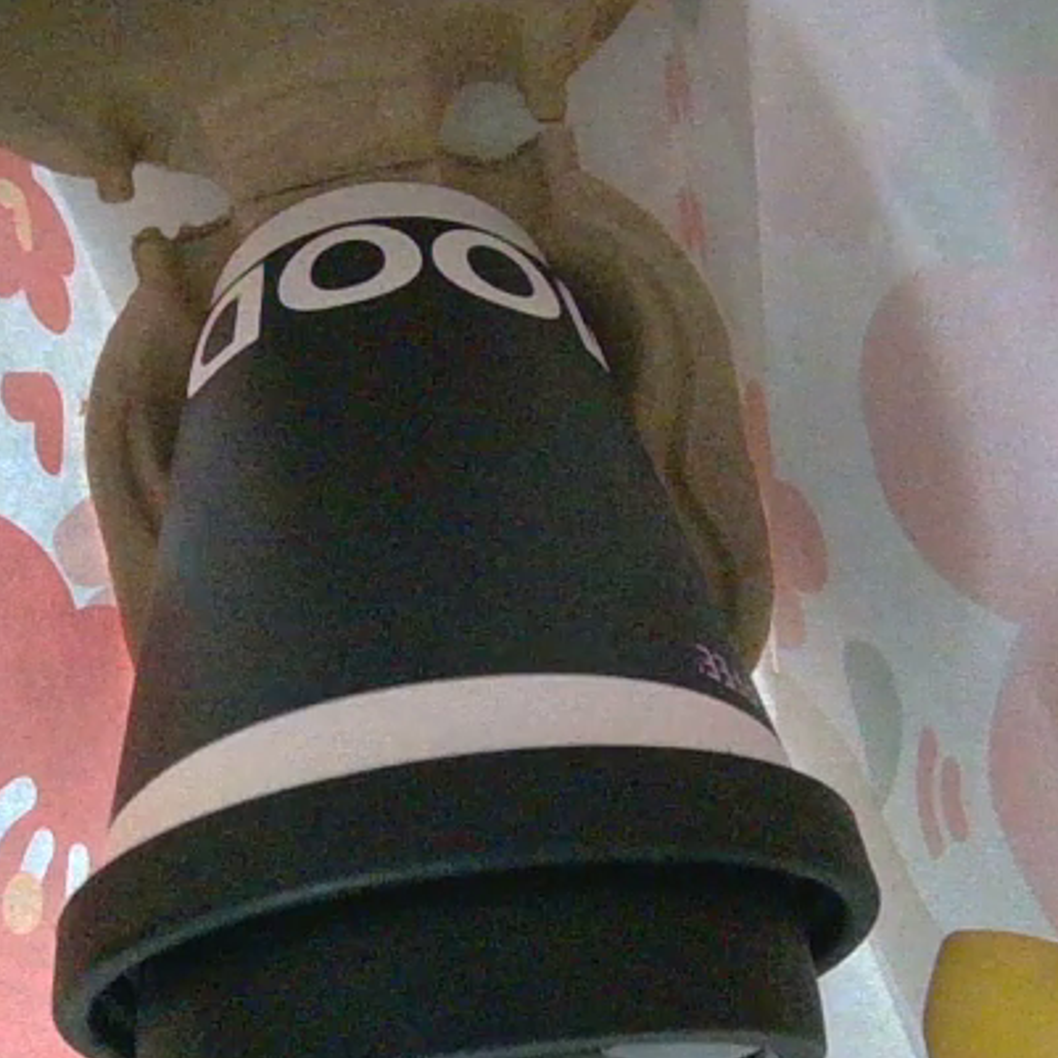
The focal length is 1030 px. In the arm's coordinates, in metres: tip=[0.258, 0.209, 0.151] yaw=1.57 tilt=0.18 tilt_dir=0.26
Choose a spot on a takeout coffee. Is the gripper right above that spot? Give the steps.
Takeout coffee: pixel (426, 573)
Spot straight below the gripper: (447, 990)
Error right in the image ≈ 0.000 m
Error up in the image ≈ 0.035 m
Image right, in the arm's axes = (cos(yaw), sin(yaw)) = (cos(1.57), sin(1.57)) = (0.001, 1.000)
Image up, in the arm's axes = (-sin(yaw), cos(yaw)) = (-1.000, 0.001)
Move = error right * image right + error up * image up = 0.000 * (0.001, 1.000) + 0.035 * (-1.000, 0.001) = (-0.035, 0.000) m
New position = tip + move = (0.258, 0.209) + (-0.035, 0.000) = (0.223, 0.209) m
Length of the move = sqrt((-0.035)^2 + 0.000^2) = 0.035 m
Lined up (within 0.02 m)? 0.035 >= 0.02, so no
